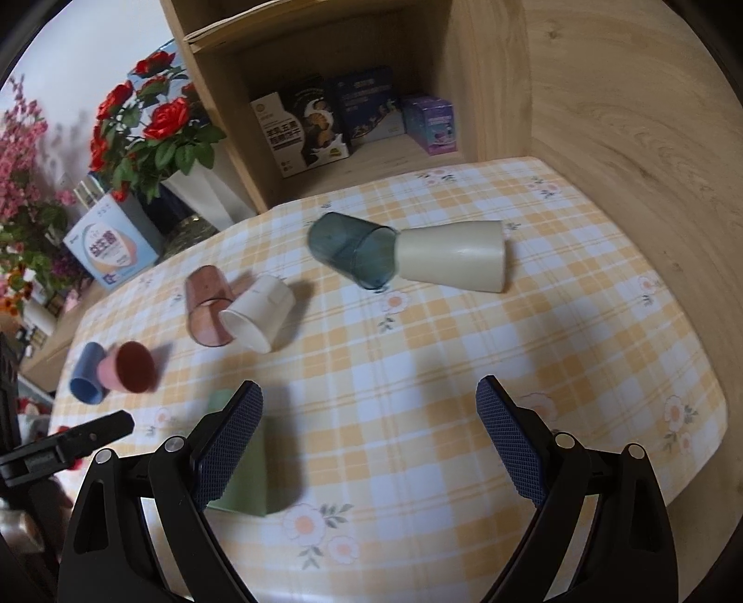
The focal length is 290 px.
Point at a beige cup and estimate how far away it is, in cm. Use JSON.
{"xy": [460, 254], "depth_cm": 24.6}
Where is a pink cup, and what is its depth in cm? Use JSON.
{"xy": [127, 369], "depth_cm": 27.3}
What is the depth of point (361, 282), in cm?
29.9
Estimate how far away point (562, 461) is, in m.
0.06
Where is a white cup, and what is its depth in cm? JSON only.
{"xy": [254, 319], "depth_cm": 25.8}
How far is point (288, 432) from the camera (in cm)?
23.5
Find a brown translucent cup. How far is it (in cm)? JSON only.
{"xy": [210, 294], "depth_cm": 28.3}
